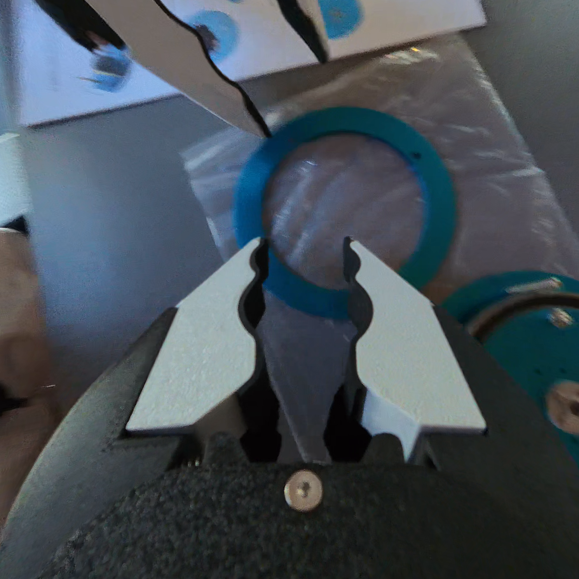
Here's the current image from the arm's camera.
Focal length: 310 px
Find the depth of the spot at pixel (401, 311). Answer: 90 mm
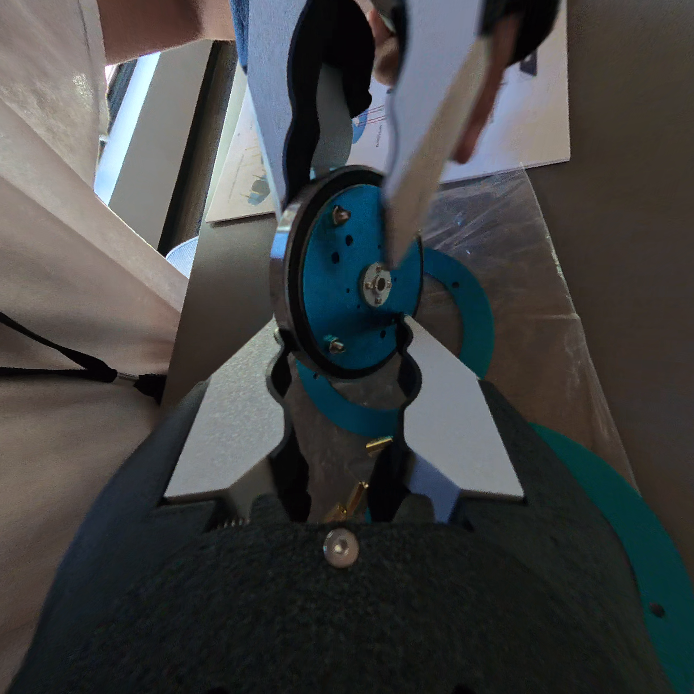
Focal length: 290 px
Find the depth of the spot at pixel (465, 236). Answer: 176 mm
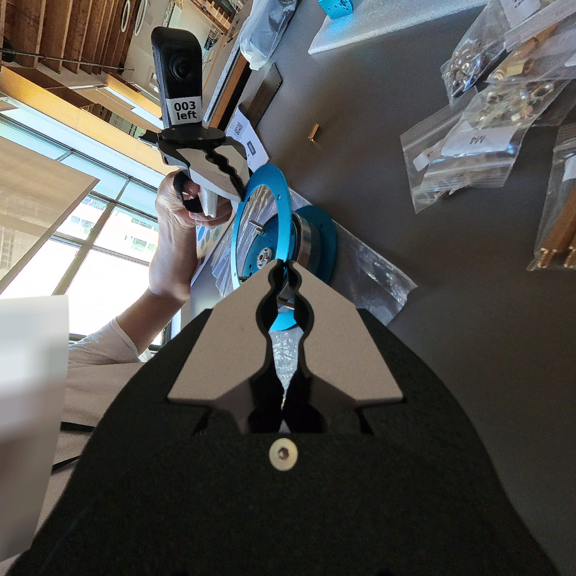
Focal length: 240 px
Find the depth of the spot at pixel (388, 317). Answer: 135 mm
